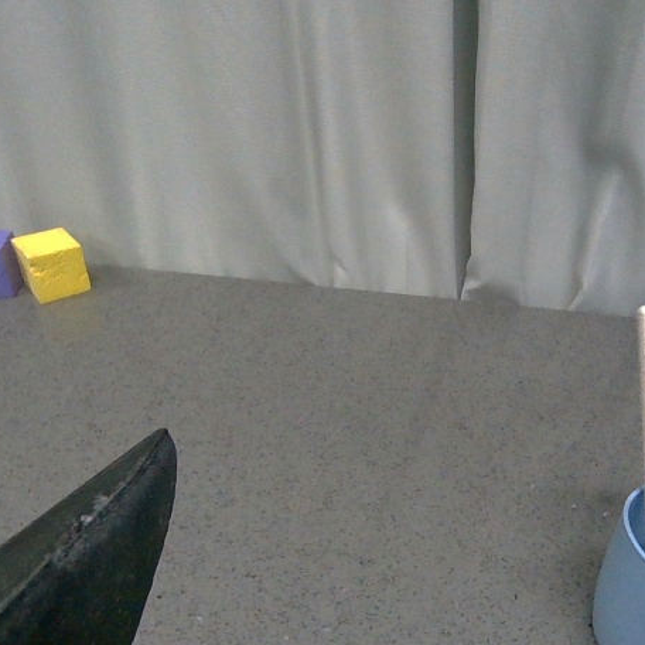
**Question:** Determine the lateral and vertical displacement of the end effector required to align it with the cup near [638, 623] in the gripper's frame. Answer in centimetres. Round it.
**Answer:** right by 14, then down by 21

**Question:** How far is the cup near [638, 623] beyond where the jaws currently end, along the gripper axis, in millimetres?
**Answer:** 106

